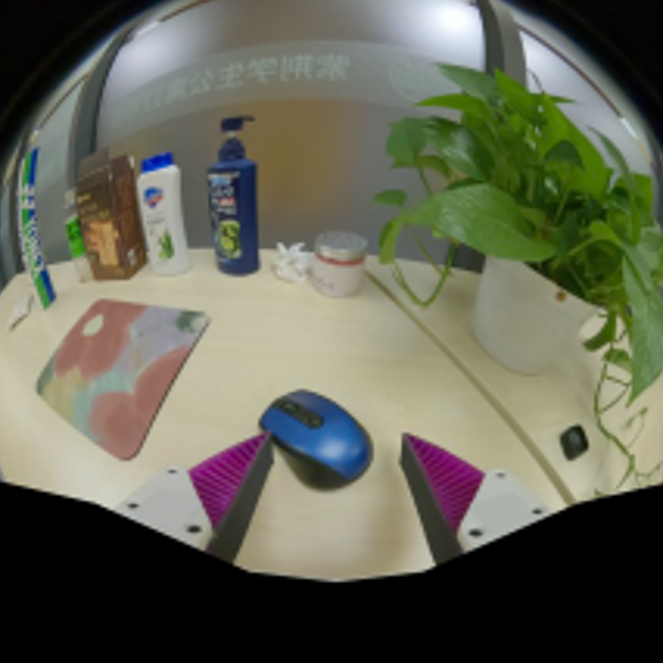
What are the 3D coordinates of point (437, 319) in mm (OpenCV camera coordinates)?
(143, -17, 350)

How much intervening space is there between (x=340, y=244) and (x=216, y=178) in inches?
7.60

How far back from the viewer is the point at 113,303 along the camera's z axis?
0.325 meters

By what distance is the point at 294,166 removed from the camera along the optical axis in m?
0.456

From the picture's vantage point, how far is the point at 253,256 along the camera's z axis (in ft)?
1.256

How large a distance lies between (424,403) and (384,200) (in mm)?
220

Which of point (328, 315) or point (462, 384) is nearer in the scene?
point (462, 384)

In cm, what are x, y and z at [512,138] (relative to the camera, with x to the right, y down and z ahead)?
(16.7, -18.2, 15.7)

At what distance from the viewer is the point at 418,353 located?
299 millimetres

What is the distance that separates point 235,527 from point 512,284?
30.2cm

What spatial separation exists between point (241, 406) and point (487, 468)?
0.231 metres

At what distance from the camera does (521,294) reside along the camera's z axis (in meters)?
0.228

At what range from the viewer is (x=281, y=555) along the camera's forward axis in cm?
13.6

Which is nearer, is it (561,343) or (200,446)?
(200,446)

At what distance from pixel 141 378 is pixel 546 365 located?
1.557ft

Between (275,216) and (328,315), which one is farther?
(275,216)

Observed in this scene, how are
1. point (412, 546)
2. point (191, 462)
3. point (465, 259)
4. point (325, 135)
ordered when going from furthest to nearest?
point (465, 259)
point (325, 135)
point (191, 462)
point (412, 546)

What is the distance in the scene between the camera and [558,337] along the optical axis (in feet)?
0.723

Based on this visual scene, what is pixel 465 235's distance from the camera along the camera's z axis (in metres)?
0.124

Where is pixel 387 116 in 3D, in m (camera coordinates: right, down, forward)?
(0.100, -0.395, 0.373)

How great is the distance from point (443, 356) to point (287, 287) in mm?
226

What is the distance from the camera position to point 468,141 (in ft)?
0.547

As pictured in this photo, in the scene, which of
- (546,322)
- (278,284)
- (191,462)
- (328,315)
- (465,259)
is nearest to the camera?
(191,462)
